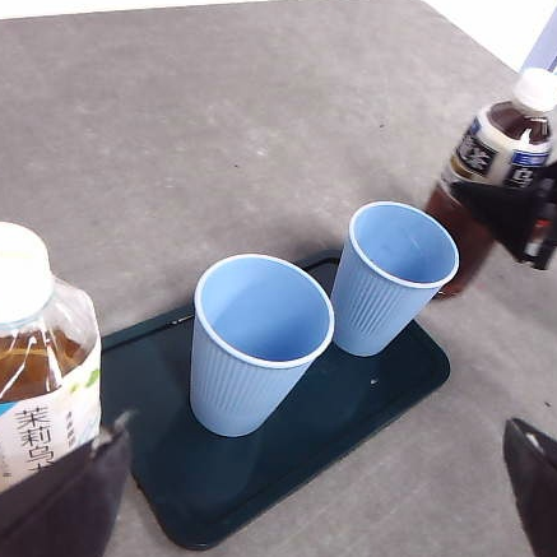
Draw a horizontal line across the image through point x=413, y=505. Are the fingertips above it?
Yes.

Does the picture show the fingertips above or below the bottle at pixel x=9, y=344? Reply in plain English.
The fingertips appear below the bottle at pixel x=9, y=344 in the picture.

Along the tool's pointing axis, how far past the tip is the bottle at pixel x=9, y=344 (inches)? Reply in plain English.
Ignoring sideways offset, the bottle at pixel x=9, y=344 is ahead of the fingertips along the gripper's pointing direction by 3.1 in.

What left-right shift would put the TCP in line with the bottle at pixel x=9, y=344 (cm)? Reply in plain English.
To line the gripper up with the bottle at pixel x=9, y=344, it needs to move 10.8 cm left.

